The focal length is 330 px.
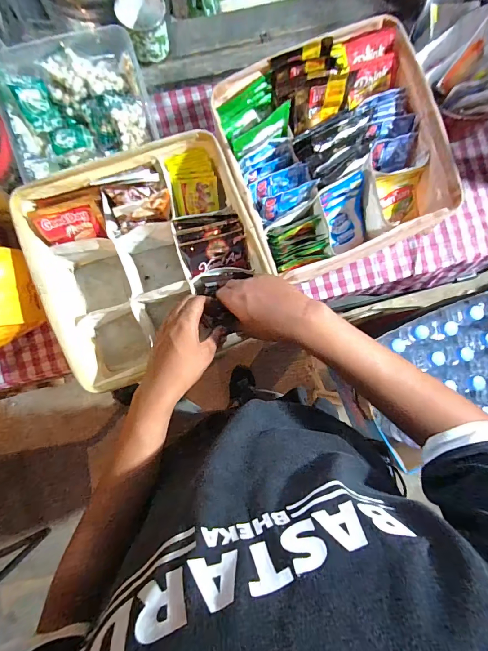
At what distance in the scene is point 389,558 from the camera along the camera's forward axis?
0.195 metres

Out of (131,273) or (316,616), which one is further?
(131,273)

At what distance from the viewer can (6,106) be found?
44.4cm

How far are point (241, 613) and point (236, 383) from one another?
1.167 m

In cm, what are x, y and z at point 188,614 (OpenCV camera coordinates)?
(-3.0, 15.7, 17.9)

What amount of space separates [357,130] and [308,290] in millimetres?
228

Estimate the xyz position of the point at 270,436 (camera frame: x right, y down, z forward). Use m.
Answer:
(0.030, 0.124, 0.366)

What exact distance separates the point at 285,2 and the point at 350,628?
0.803 m

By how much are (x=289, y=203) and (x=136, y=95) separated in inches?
10.87

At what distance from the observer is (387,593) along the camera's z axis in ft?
0.580

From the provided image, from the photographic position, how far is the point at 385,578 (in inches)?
7.24

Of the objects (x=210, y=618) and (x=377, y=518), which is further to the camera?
(x=377, y=518)

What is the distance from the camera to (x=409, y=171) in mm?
464

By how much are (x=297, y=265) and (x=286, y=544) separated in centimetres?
34.4

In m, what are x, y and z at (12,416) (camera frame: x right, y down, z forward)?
(-0.901, 0.352, 1.276)

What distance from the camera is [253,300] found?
1.244 ft

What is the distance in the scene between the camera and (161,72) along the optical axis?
0.514 metres

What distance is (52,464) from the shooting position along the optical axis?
1279 mm

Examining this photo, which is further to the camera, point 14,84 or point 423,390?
point 14,84

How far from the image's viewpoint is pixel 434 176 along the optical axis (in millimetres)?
449

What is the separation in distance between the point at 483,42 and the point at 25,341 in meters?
0.797

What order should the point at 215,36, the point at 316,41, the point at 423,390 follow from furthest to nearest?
the point at 215,36, the point at 316,41, the point at 423,390

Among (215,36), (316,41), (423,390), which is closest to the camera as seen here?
(423,390)
